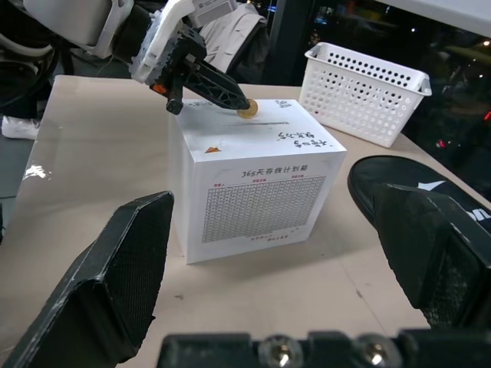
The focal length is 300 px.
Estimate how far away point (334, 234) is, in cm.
41.3
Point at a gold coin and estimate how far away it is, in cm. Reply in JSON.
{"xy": [246, 114], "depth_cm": 32.4}
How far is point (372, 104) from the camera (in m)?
0.58
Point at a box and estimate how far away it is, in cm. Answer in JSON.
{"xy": [251, 180], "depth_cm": 28.9}
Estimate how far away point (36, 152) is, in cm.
44.8
